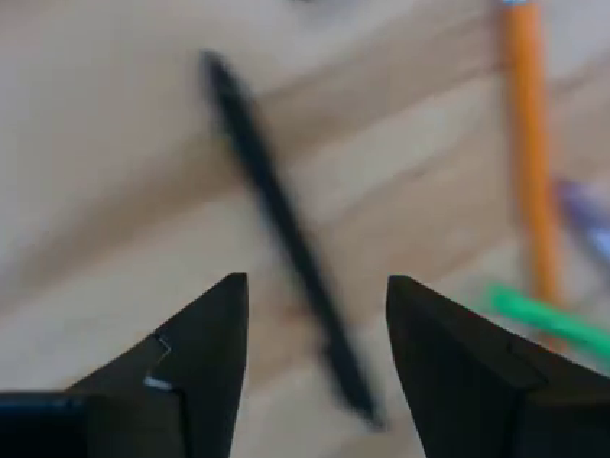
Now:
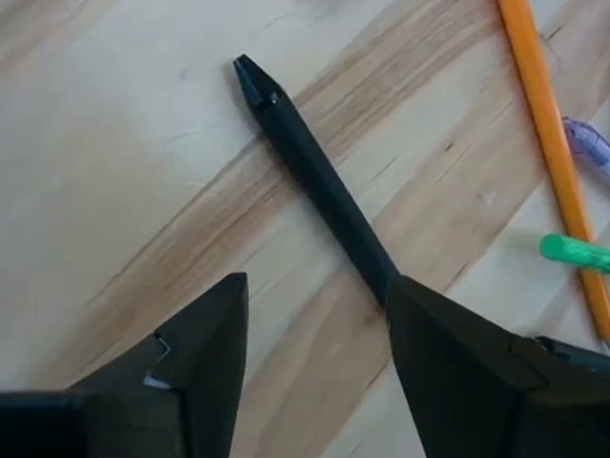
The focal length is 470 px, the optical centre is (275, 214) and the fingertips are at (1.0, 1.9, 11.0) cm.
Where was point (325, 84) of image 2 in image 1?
[301, 90]
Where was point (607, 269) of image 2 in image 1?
[562, 337]
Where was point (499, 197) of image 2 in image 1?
[463, 234]
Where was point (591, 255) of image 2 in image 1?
[544, 318]
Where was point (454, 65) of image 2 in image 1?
[445, 96]
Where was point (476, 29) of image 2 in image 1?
[477, 65]
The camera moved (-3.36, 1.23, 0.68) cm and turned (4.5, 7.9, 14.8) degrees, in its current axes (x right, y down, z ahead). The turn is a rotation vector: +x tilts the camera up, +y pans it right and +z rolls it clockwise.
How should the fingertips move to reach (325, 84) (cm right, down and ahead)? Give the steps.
Match in image 1: (301, 90)
Lens distortion: small
With the camera's turn undone = (301, 90) rotated by (-4.5, -7.9, -14.8) degrees = (209, 134)
Shift in x = 209 - 325 = -116 px
Pixels from centre = 209 - 275 = -66 px
Depth = (focal length * move right - pixels from centre * move ahead) / shift = (470 * (-3.36) - (-66) * 0.68) / (-116) = (-1579.2 - (-44.88)) / (-116) = -1534.32 / (-116) = 13.2 cm
Right of the camera = (x - centre x) * depth / focal length = (325 - 275) * 13.2 / 470 = 1.4 cm
Down from the camera = (y - centre y) * depth / focal length = (84 - 214) * 13.2 / 470 = -3.7 cm
Offset = (right, down, depth) - fingertips = (1.4, -3.7, 13.2) - (1.0, 1.9, 11.0) = (0.4, -5.6, 2.2) cm
Between the fingers? no
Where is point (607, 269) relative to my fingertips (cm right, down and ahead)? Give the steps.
Match in image 1: (562, 337)
Lens distortion: small
With the camera's turn undone = (562, 337) rotated by (-4.5, -7.9, -14.8) degrees = (508, 300)
Shift in x = 508 - 607 = -99 px
Pixels from centre = 508 - 275 = 233 px
Depth = (focal length * move right - pixels from centre * move ahead) / shift = (470 * (-3.36) - 233 * 0.68) / (-99) = (-1579.2 - 158.44) / (-99) = -1737.64 / (-99) = 17.6 cm
Right of the camera ≈ 12.6 cm
Down from the camera ≈ 2.1 cm
Offset = (right, down, depth) - fingertips = (12.6, 2.1, 17.6) - (1.0, 1.9, 11.0) = (11.6, 0.2, 6.6) cm
Between the fingers? no
